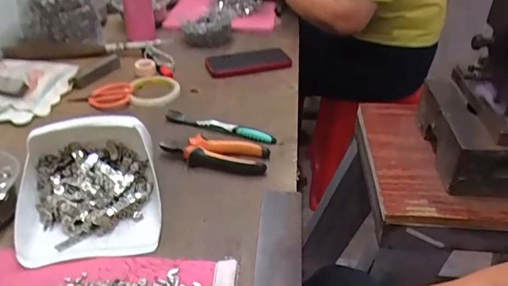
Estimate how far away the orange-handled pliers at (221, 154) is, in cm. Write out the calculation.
Edge pixels: (159, 146), (265, 164)
True size across the view ~ 15.2 cm
Size in the image = sqrt((265 - 159)**2 + (164 - 146)**2) = 108 px
Focal length ~ 430 px
Depth = focal length * true size / size in the image = 430 * 15.2 / 108 = 60.5 cm
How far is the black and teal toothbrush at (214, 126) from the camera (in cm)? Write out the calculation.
Edge pixels: (165, 114), (276, 140)
True size across the view ~ 17.7 cm
Size in the image = sqrt((276 - 165)**2 + (140 - 114)**2) = 114 px
Depth = focal length * true size / size in the image = 430 * 17.7 / 114 = 66.8 cm
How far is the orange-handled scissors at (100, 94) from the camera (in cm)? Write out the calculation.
Edge pixels: (74, 100), (133, 90)
True size across the view ~ 10.6 cm
Size in the image = sqrt((133 - 74)**2 + (100 - 90)**2) = 60 px
Depth = focal length * true size / size in the image = 430 * 10.6 / 60 = 76.0 cm
